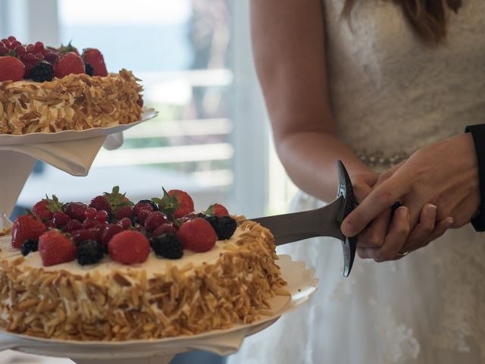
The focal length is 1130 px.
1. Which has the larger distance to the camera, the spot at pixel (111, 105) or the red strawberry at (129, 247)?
The spot at pixel (111, 105).
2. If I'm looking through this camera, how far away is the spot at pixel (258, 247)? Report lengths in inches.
About 36.1 inches.
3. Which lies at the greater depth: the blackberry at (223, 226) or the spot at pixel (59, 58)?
The spot at pixel (59, 58).
